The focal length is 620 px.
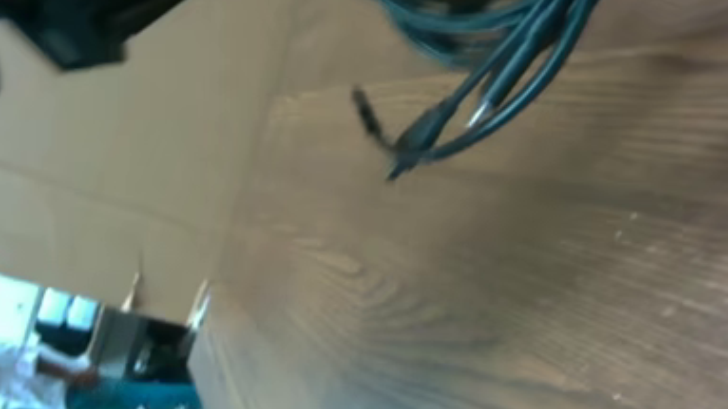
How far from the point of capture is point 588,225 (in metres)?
0.312

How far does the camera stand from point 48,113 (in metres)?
0.787

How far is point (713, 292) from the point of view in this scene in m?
0.247

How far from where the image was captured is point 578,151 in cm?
33.2

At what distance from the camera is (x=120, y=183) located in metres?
0.837

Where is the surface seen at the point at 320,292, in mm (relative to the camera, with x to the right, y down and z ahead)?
(-41, 80, 564)

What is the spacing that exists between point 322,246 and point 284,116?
0.978ft

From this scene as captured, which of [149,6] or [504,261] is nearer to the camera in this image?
[149,6]

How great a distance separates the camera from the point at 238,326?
74.1 centimetres

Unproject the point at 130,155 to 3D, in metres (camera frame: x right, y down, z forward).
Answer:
(-0.327, -0.069, 0.838)

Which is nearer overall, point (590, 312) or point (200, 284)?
point (590, 312)

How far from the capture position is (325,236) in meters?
0.588

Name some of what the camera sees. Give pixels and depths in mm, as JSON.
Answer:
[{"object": "cardboard wall", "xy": [92, 200], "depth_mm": 823}]

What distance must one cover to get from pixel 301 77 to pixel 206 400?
1.433 feet

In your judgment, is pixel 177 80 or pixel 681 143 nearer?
pixel 681 143

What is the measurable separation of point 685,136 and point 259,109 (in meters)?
0.712

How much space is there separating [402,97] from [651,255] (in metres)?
0.298

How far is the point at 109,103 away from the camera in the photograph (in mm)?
819
